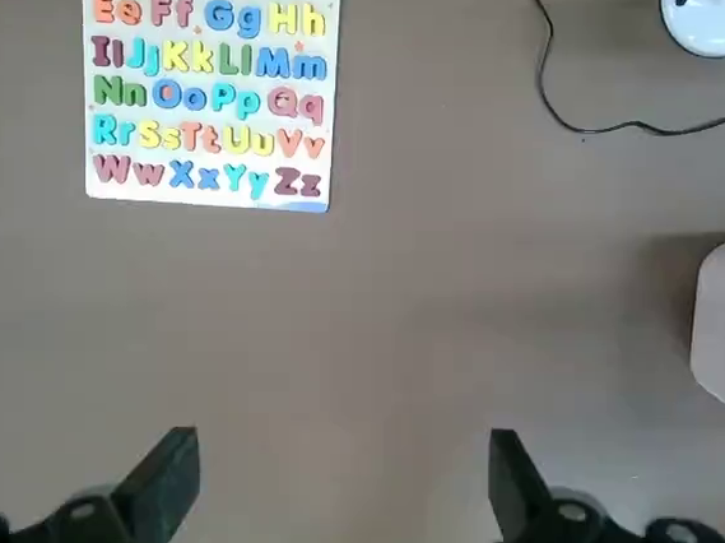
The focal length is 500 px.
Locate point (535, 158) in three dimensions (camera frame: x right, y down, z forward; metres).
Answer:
(0.208, -0.135, 0.590)

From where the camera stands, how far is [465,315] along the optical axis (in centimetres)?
62.5

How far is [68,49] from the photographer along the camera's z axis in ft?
1.934

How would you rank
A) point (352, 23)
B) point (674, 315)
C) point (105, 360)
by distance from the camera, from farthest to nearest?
point (105, 360), point (674, 315), point (352, 23)

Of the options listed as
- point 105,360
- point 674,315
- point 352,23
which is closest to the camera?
point 352,23

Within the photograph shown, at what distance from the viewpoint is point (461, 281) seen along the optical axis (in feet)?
2.027

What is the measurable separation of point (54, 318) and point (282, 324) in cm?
29.9

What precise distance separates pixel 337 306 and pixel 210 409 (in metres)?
0.222

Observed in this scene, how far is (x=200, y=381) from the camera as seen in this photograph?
2.143 feet

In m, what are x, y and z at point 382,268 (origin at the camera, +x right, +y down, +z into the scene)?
(0.026, -0.004, 0.619)

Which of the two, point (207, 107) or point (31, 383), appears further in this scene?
point (31, 383)

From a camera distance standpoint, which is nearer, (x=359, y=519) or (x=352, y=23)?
(x=352, y=23)

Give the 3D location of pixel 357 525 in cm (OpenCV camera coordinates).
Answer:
(-0.7, 35.4, 68.1)

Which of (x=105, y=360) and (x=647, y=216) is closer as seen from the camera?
(x=647, y=216)

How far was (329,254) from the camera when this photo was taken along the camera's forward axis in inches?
24.35

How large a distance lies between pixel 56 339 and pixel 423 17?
613mm

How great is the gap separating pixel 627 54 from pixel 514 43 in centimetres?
13.3

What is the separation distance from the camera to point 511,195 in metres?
0.598

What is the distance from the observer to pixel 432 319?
0.627 m

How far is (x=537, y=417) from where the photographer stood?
644mm

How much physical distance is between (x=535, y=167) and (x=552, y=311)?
18.1 centimetres

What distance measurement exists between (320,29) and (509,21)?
218mm

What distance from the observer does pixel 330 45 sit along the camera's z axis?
0.577 m
